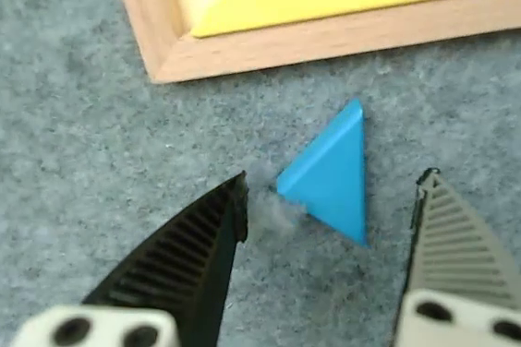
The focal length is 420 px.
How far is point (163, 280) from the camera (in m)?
0.087
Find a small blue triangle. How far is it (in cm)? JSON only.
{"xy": [331, 172], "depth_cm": 11.4}
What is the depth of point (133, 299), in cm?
8.1
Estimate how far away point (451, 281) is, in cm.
8.0
